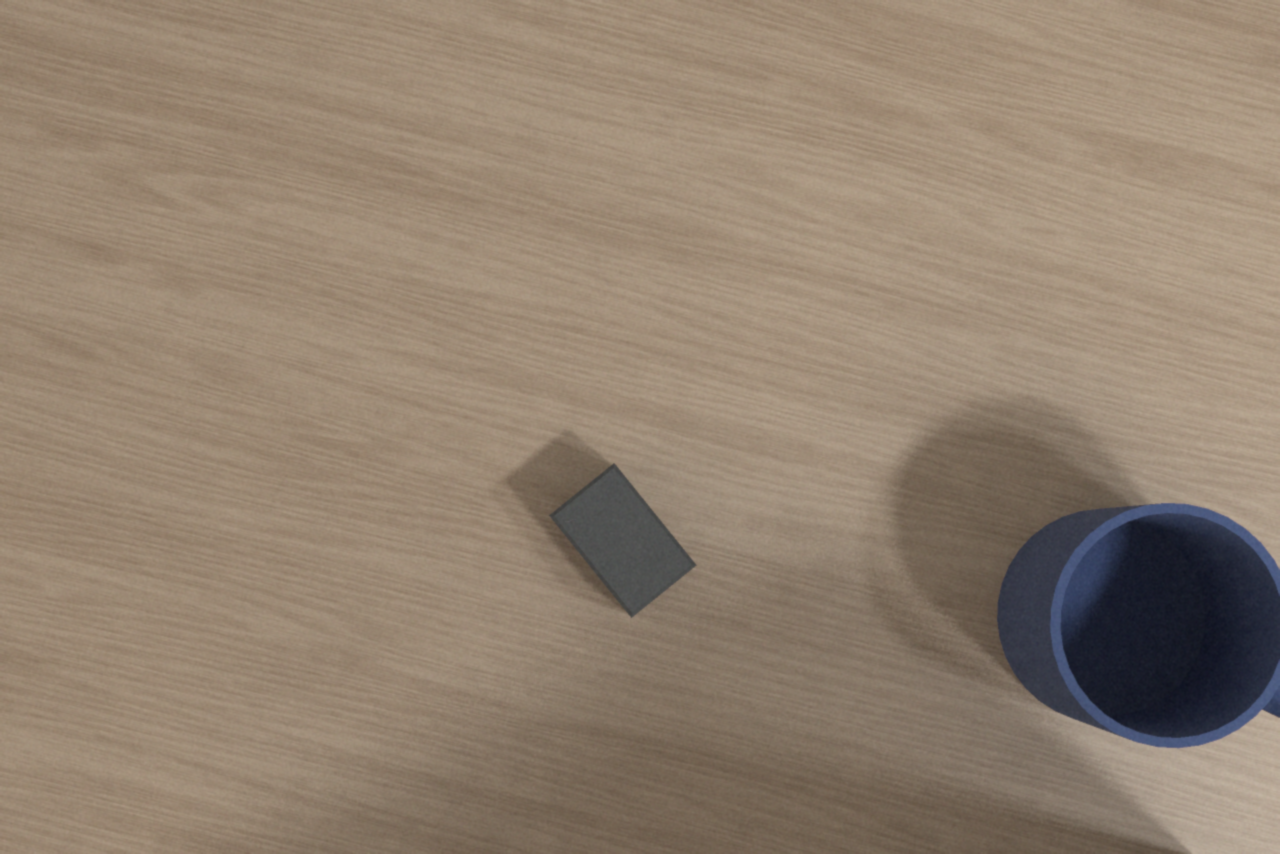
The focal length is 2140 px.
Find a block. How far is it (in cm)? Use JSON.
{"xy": [622, 540], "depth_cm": 69.0}
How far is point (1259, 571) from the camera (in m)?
0.644
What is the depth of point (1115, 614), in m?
0.718
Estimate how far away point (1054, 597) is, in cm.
63.3
